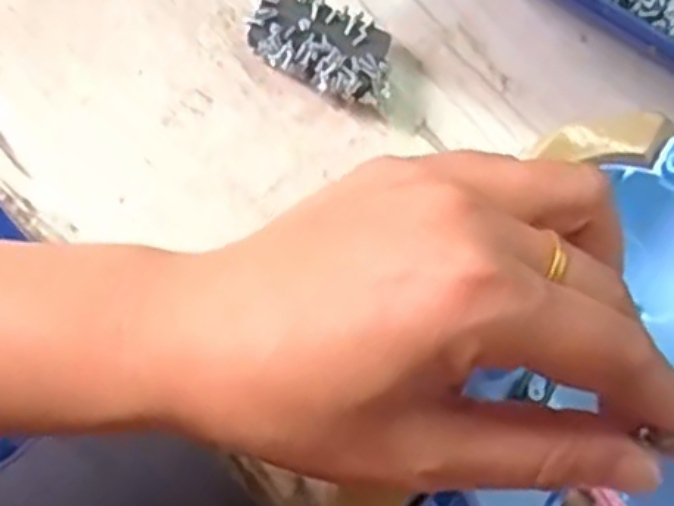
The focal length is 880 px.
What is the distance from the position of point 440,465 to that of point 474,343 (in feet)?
0.11

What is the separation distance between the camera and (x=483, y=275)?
0.19 m

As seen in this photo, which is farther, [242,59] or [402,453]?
[242,59]

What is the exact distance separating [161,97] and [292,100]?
5.0 cm

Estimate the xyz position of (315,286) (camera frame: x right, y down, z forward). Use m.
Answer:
(-0.005, 0.008, 0.209)

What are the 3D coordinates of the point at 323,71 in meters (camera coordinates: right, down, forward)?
(-0.005, -0.067, 0.323)

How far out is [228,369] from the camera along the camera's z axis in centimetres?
20.2

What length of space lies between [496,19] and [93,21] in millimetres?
158

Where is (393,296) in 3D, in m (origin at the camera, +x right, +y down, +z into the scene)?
(0.012, 0.009, 0.196)

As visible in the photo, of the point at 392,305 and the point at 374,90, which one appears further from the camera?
the point at 374,90

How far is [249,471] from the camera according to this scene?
11.92 inches

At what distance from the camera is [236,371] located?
0.20m

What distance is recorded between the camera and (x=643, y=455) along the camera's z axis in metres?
0.22

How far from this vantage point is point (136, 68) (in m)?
0.33

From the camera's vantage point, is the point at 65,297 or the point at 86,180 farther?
the point at 86,180

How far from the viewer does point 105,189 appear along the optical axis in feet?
1.06

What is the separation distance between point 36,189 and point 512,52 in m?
0.19

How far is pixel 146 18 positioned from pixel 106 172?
0.210 ft

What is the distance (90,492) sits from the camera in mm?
395

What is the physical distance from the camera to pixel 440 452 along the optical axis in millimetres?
208

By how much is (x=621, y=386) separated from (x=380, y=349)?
0.183ft

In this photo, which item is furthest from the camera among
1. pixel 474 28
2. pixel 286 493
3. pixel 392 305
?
pixel 474 28

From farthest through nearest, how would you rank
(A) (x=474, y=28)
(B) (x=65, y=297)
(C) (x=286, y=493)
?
(A) (x=474, y=28) > (C) (x=286, y=493) > (B) (x=65, y=297)
